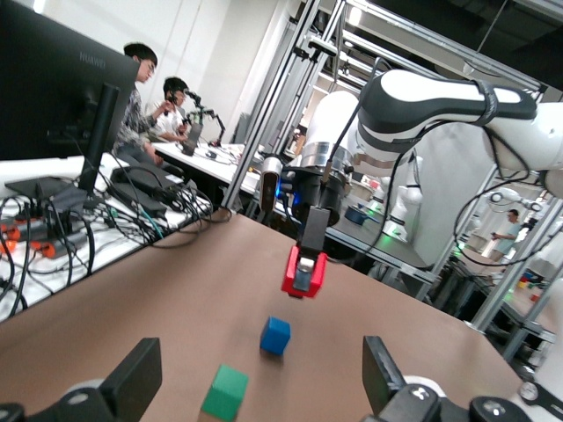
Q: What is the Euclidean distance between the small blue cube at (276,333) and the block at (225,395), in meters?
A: Around 0.203 metres.
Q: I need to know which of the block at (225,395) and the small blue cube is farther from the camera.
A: The small blue cube.
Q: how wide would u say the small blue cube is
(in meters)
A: Around 0.055 metres.
